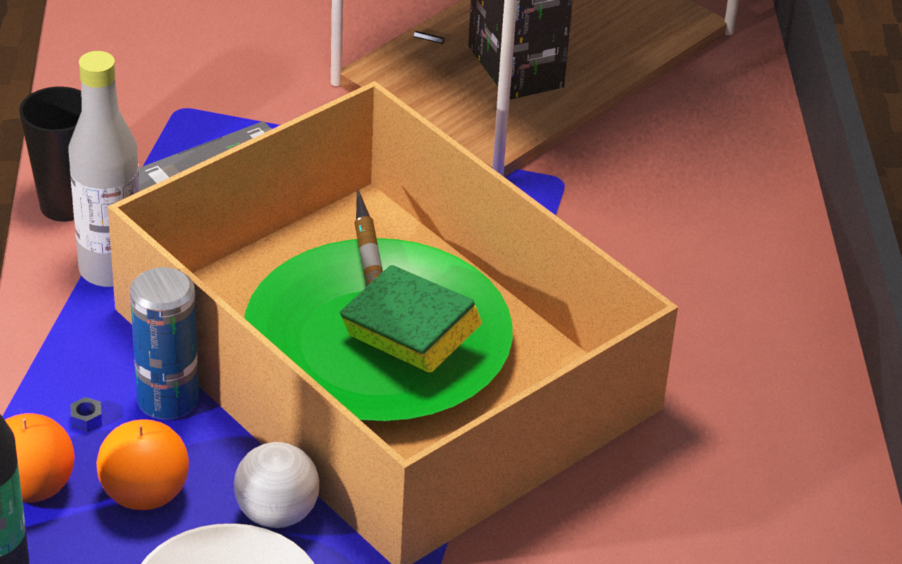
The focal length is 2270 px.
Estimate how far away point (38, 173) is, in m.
2.101
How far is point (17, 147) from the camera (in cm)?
344.9
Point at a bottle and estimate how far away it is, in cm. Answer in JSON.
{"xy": [99, 166], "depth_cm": 197.8}
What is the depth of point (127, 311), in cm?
202.9
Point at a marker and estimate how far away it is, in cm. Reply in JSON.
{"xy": [367, 242], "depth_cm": 206.9}
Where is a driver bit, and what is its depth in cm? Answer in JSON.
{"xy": [429, 37], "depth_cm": 235.3}
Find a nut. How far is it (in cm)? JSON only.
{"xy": [85, 408], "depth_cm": 194.3}
